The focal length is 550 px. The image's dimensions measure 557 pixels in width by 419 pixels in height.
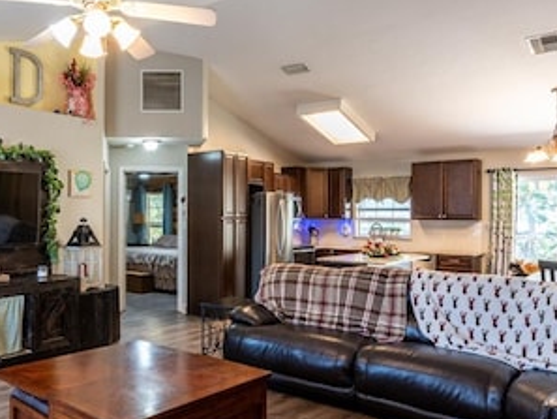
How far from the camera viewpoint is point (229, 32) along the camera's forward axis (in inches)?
229

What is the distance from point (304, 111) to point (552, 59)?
8.87 feet

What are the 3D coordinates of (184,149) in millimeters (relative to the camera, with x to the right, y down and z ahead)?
(-1310, -818, 7388)

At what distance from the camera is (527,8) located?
16.4 feet

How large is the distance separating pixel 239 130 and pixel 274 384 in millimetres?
4904

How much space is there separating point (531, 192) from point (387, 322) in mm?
5202

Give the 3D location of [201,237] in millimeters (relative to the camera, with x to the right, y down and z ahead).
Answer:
(-1059, 376, 7255)

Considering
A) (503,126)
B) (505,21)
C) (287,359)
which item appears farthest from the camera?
(503,126)

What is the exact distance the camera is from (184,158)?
291 inches

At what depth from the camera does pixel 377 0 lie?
500 cm

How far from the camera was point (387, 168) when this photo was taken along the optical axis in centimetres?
951

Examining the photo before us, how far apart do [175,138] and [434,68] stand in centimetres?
295

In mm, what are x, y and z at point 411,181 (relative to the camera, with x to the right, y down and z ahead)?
(1948, -435, 9199)

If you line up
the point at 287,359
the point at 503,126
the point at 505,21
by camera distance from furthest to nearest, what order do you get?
the point at 503,126, the point at 505,21, the point at 287,359

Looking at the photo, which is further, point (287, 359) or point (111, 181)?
point (111, 181)

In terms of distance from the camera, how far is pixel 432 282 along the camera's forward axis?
4.32 meters

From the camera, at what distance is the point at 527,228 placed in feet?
28.5

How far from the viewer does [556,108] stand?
23.0ft

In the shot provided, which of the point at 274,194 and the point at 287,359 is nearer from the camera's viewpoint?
the point at 287,359

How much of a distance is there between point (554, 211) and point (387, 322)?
516 centimetres

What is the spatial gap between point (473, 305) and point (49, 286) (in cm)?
345

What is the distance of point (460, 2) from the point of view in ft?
16.3

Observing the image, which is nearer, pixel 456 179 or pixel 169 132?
pixel 169 132
